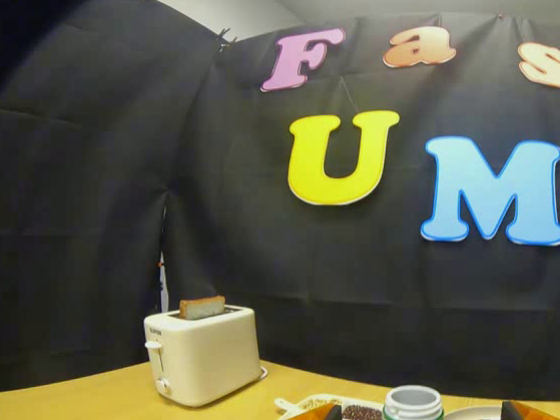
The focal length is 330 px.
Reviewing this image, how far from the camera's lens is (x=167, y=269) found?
1.005 metres

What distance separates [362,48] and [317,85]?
0.612ft

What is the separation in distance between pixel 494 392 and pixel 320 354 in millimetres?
417

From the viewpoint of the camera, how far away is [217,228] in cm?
93.3

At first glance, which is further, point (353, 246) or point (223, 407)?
point (353, 246)

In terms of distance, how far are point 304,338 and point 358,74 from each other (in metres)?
0.796

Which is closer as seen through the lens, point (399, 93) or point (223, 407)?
point (223, 407)

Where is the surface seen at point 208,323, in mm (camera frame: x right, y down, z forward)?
(-129, 196, 507)

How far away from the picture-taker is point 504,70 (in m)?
0.631

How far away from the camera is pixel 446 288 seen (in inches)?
22.94

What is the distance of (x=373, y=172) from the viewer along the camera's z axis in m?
0.731

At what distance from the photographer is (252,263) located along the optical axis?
84.8cm

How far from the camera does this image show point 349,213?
0.737m

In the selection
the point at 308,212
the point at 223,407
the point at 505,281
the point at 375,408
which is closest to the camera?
the point at 375,408

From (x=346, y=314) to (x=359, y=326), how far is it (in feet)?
0.141

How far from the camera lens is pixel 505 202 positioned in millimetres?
556

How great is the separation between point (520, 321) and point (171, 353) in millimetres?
658

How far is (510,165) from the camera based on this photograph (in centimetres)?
56.8

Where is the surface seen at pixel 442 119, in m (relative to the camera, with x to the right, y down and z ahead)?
(0.345, -0.256, 0.675)

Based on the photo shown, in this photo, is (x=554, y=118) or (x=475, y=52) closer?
(x=554, y=118)

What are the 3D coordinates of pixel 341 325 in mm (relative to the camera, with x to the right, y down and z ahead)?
(128, 294, 687)

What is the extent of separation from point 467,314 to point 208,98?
1.132 m

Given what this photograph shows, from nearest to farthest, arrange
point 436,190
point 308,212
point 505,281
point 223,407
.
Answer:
point 223,407
point 505,281
point 436,190
point 308,212
